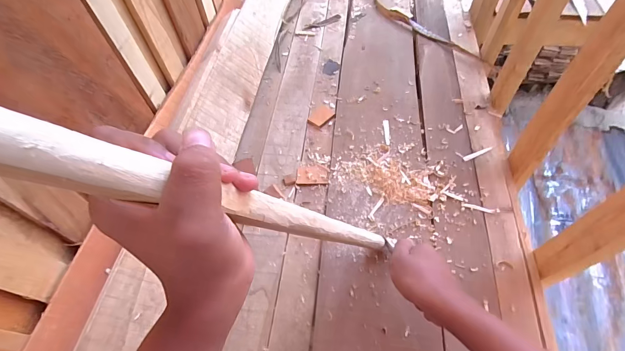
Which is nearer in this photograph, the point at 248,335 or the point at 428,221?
the point at 248,335

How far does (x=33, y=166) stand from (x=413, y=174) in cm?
61.6

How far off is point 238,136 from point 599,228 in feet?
2.080

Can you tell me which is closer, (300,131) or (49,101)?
(49,101)

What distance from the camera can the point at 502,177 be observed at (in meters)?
0.646

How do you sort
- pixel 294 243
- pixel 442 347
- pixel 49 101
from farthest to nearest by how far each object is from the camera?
1. pixel 294 243
2. pixel 442 347
3. pixel 49 101

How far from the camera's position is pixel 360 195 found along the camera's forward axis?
63.8 cm

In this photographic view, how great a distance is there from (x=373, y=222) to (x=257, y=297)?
24.3 cm

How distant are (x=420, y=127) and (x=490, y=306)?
0.385 metres

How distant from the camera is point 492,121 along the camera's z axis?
738 mm

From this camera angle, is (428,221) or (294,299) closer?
(294,299)

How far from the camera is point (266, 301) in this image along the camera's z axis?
21.13 inches

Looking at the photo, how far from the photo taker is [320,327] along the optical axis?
20.00 inches

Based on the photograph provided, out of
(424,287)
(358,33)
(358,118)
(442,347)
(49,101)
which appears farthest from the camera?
(358,33)

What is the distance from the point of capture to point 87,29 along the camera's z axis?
0.483 meters

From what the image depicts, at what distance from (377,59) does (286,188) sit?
0.468 meters

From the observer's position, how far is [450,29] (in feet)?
3.110

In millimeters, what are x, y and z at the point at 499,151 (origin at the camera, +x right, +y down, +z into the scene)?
(396, -50, 689)

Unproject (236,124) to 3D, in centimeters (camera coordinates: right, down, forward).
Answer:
(-17.1, -11.4, 72.9)

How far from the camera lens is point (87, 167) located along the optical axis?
13.1 cm

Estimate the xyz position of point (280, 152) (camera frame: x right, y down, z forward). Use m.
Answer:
(-0.071, -0.051, 0.713)

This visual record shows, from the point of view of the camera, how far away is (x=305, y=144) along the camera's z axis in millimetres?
731

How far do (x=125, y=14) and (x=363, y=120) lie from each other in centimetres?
50.4
